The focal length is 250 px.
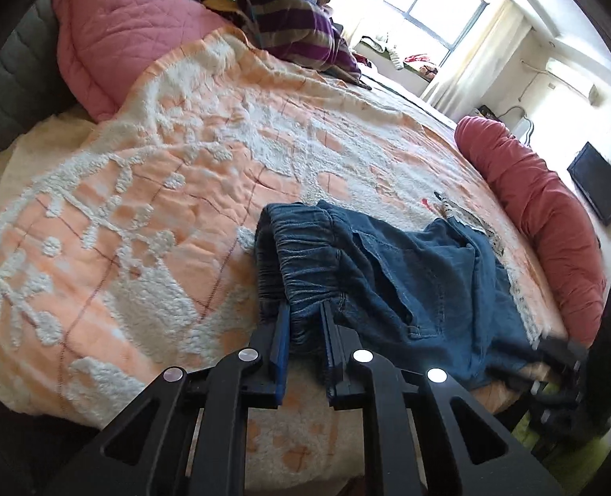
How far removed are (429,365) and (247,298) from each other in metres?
0.147

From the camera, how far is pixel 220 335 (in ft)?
0.427

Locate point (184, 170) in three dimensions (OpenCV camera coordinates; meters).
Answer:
(-0.105, -0.067, 0.186)

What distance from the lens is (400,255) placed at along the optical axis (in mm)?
232

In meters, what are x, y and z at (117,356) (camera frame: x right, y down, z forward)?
(-0.102, 0.059, 0.094)

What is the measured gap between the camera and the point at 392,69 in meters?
2.126

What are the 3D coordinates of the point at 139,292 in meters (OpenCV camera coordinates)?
(-0.102, 0.027, 0.124)

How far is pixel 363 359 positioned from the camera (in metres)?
0.073

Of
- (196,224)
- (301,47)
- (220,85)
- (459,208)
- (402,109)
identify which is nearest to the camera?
(196,224)

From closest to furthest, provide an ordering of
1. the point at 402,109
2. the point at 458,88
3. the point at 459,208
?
the point at 459,208 → the point at 402,109 → the point at 458,88

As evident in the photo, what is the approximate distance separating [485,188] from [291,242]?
35.60 inches

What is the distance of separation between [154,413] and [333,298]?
105 mm

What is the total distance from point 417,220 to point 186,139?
323 millimetres

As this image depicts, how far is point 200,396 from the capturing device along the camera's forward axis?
61 millimetres

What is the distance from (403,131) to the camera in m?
0.585

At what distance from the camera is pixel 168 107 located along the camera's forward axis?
235 millimetres

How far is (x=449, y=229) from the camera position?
309 millimetres

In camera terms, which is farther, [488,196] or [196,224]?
[488,196]

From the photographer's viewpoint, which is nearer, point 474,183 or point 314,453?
point 314,453

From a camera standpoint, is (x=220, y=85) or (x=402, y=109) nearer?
(x=220, y=85)

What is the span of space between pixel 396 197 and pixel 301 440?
331 mm

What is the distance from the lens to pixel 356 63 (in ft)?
2.366

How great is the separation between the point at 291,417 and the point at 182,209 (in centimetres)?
16.2
